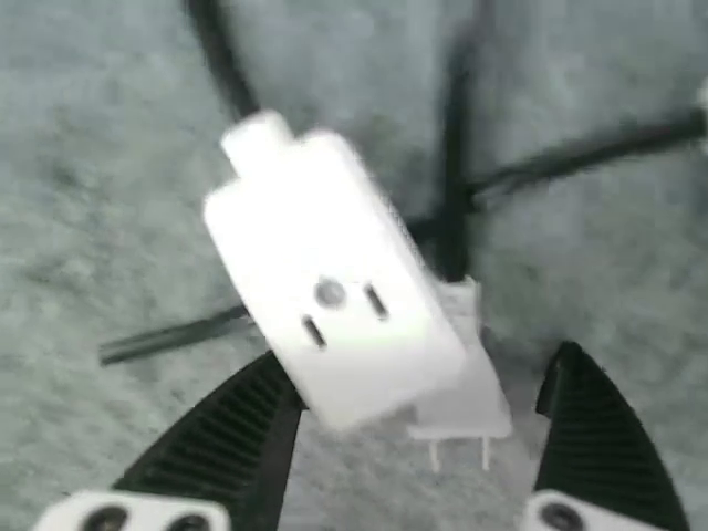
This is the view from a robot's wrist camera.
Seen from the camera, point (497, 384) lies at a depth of 11.5 centimetres.
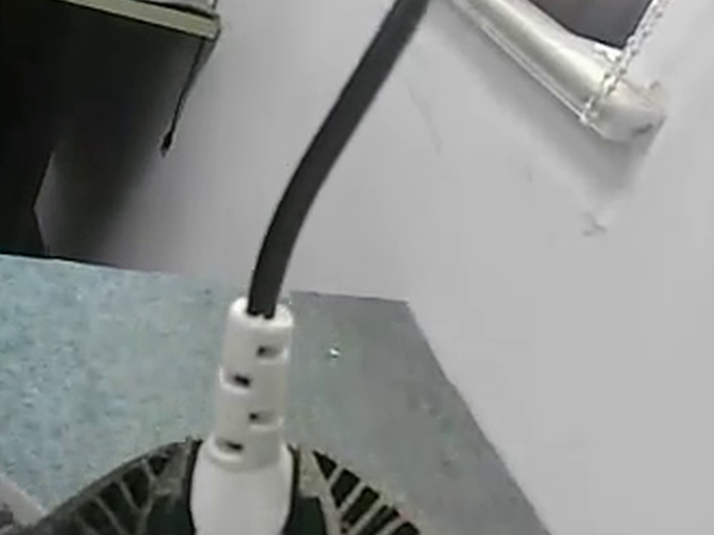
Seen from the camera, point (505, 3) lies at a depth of 78.9 centimetres.
